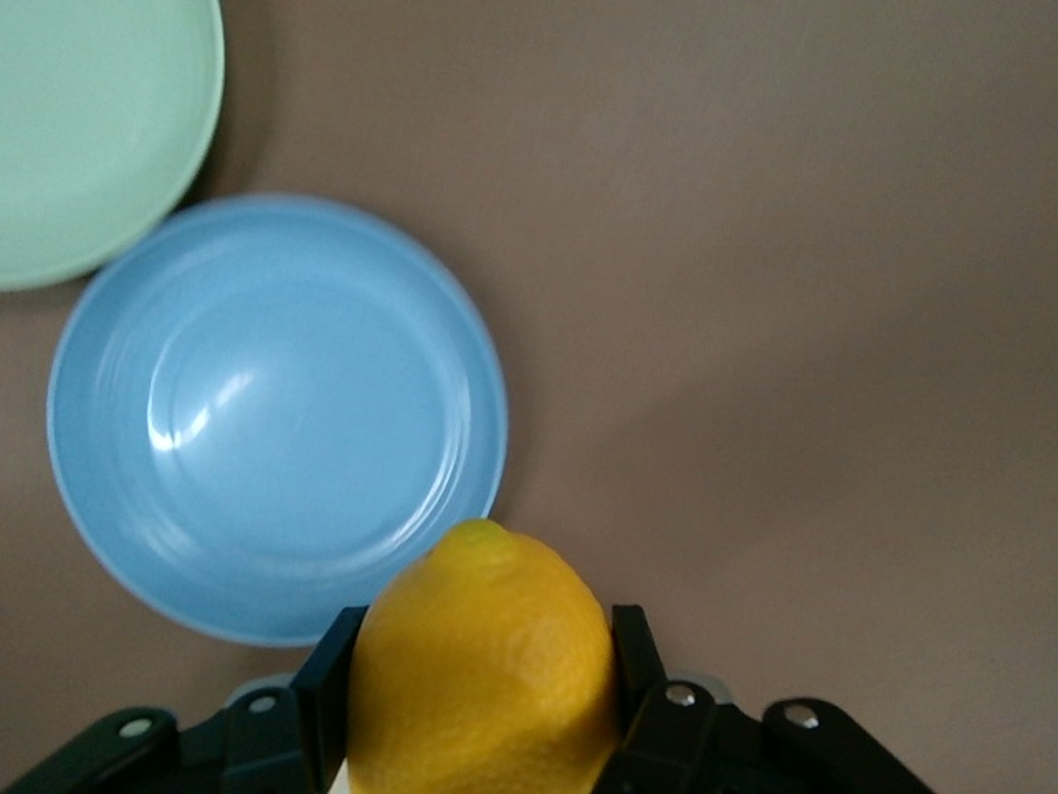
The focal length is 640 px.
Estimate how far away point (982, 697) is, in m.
0.336
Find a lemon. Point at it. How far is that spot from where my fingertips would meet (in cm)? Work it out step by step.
Where the fingertips would meet: pixel (491, 632), depth ≈ 16.4 cm
Lemon: pixel (483, 674), depth ≈ 11.3 cm
Forward = object depth - fingertip depth = 11.3 - 16.4 = -5.1 cm
Right of the fingertips ≈ 0.2 cm
Down from the fingertips ≈ -1.1 cm
Straight-line distance = √(forward² + right² + down²) = √((-5.1)² + 0.2² + (-1.1)²) = 5.2 cm
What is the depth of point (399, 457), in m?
0.297
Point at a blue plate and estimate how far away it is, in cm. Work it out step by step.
Position in the image: (276, 401)
Edge pixels: (88, 545), (450, 275)
Size in pixels = √((450 - 88)² + (545 - 275)²) = 452 px
Physical size ≈ 19.7 cm
Distance from the camera = focal length × physical size / size in pixels = 640 × 19.7 / 452 = 27.9 cm
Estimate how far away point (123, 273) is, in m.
0.268
